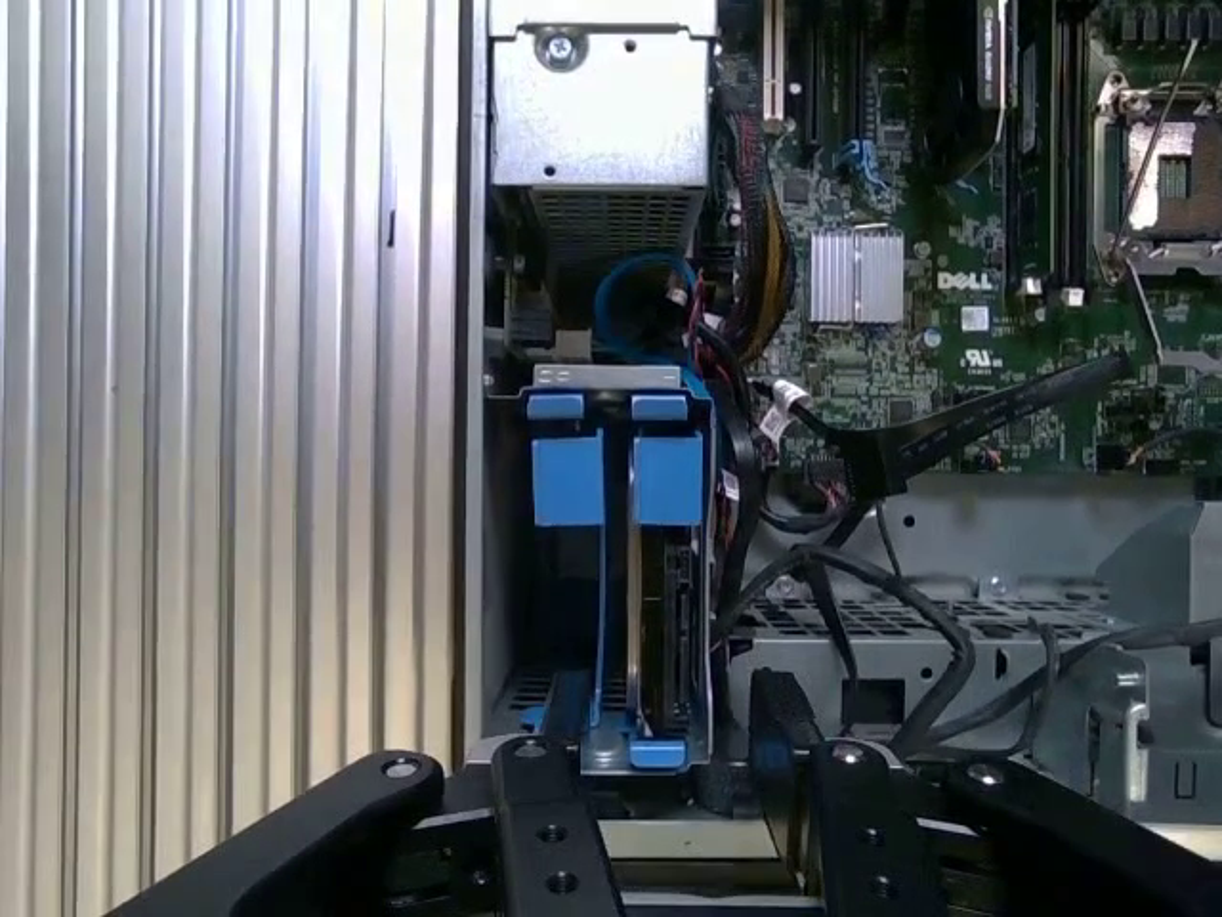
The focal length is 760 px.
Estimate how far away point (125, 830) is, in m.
0.375
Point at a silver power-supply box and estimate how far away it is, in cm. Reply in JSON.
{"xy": [600, 81], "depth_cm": 21.5}
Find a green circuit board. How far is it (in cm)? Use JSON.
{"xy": [978, 339], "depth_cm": 36.0}
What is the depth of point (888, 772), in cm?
10.3
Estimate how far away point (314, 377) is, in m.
0.379
